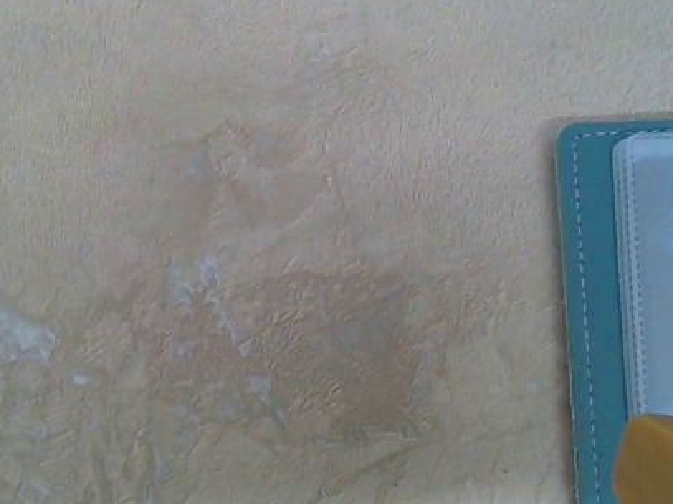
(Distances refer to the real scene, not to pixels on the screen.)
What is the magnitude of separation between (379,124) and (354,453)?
0.267 feet

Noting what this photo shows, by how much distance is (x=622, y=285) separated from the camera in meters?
0.152

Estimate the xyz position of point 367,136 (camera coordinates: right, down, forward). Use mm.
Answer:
(8, -30, 166)

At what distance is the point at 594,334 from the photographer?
0.503 feet

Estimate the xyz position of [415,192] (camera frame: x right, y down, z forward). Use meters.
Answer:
(0.020, -0.015, 0.163)

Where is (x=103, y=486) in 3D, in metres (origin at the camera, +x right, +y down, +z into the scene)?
(-0.059, 0.059, 0.161)

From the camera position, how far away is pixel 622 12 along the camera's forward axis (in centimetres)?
16.4

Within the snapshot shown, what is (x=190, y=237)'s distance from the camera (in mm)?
166

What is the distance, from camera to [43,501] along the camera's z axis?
162 mm

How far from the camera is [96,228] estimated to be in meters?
0.168

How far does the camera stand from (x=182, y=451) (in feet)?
0.527

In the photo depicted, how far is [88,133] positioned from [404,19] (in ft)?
0.298

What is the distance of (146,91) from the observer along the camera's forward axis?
17.1 centimetres

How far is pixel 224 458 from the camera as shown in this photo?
0.525ft

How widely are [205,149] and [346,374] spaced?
0.224 feet

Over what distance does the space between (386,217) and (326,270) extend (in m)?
0.020

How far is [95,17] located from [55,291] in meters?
0.078

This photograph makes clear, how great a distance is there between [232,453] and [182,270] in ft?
0.155
